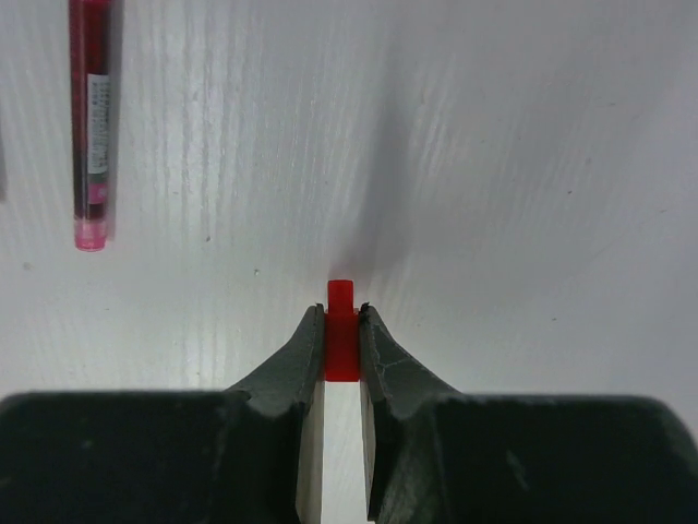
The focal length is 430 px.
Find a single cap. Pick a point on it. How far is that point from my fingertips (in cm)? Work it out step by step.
Where the fingertips would meet: at (343, 311), depth ≈ 14.9 cm
Single cap: at (341, 333), depth ≈ 13.7 cm
Ahead = object depth − fingertip depth = 13.7 − 14.9 = -1.2 cm
Right of the fingertips ≈ 0.0 cm
Down from the fingertips ≈ 0.6 cm
Distance = √(ahead² + right² + down²) = √((-1.2)² + 0.0² + 0.6²) = 1.3 cm
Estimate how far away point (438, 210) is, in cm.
14.7
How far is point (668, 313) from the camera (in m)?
0.168
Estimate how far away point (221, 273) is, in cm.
15.9
